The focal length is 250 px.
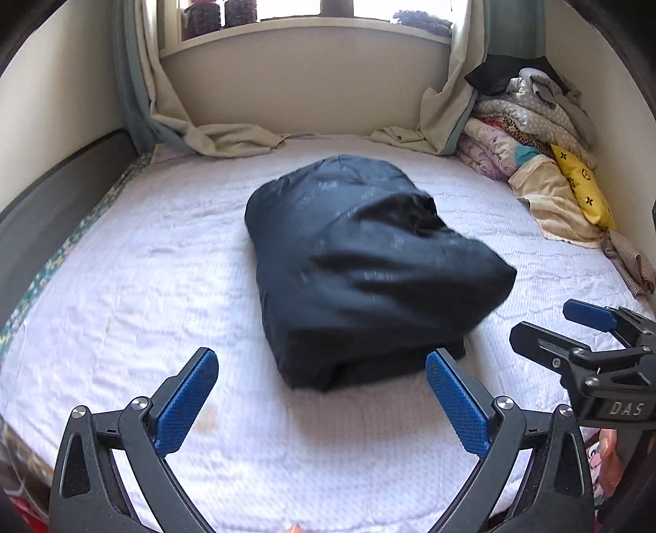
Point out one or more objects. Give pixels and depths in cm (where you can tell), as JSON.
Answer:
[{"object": "window", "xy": [311, 8]}, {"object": "yellow cushion", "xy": [581, 187]}, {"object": "white quilted sheet", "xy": [143, 267], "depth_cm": 38.6}, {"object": "dark navy garment", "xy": [361, 270], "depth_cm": 21.2}]

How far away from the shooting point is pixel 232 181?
621 mm

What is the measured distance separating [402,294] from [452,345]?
108 mm

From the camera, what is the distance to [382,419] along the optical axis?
0.708 feet

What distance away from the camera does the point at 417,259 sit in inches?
8.17

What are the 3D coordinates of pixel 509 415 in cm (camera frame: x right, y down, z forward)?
(6.2, 4.5, 5.6)

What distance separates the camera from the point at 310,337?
198 mm

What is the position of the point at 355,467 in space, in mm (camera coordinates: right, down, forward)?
(31, 173, 182)

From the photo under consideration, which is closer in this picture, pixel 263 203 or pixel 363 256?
pixel 363 256

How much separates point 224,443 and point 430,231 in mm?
303

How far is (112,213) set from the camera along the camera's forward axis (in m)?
0.56

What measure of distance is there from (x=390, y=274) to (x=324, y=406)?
144 millimetres

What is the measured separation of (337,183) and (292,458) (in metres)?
0.33

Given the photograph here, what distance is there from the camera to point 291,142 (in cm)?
85.6

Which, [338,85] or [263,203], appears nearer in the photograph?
[263,203]

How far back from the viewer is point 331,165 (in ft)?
1.24

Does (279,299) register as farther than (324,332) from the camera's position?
Yes

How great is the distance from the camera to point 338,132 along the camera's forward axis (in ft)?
3.00
